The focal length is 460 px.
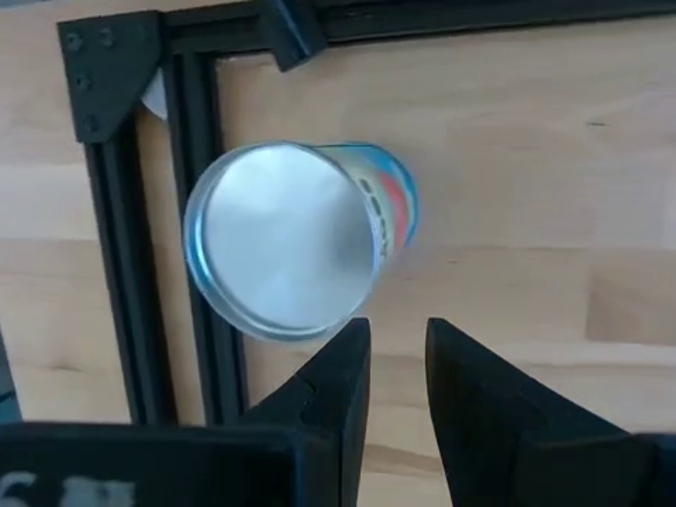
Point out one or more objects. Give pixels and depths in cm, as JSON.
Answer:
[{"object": "black frame rail", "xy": [221, 354], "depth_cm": 27.2}]

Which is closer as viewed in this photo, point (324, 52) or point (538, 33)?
point (538, 33)

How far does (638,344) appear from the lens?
8.54 inches

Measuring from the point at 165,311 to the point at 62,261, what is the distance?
0.265 ft

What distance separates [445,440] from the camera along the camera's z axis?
87mm

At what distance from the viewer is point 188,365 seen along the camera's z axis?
293 millimetres

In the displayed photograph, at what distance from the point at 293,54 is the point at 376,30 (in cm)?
4.0

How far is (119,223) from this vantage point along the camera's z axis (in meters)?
0.263

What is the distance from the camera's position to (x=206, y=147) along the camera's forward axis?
0.799 ft

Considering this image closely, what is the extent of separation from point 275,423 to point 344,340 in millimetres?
33

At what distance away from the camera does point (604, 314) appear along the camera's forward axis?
0.218 m

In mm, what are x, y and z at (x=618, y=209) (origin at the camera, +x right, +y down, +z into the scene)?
(130, -21, 206)

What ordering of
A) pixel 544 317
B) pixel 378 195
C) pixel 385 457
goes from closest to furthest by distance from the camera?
pixel 378 195 < pixel 544 317 < pixel 385 457

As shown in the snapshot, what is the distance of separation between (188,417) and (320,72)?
0.229 metres

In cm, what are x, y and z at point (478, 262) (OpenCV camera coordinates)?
(7.1, 0.5, 23.0)

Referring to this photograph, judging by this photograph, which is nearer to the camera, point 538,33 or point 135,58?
point 538,33

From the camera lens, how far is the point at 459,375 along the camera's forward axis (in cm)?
7.7

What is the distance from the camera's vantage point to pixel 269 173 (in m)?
0.145
